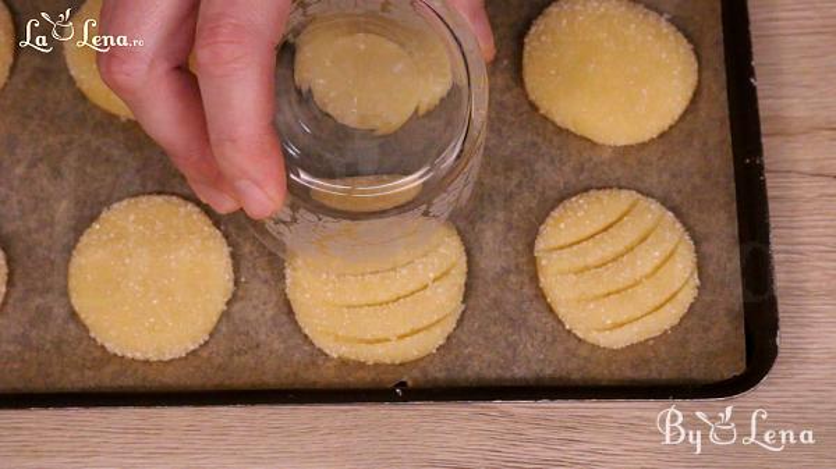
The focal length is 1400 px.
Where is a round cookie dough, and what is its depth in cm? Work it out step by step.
Pixel: (382, 304)
Edges: (297, 319), (463, 291)
Size in pixels = sqrt((463 - 297)**2 + (319 - 291)**2) = 168 px
Real size ~ 6.1 cm
Depth = focal length * real size / size in pixels = 1400 * 6.1 / 168 = 50.8 cm
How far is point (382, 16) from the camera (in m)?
0.48
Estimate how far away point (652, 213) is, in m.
0.51
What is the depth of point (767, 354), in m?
0.50
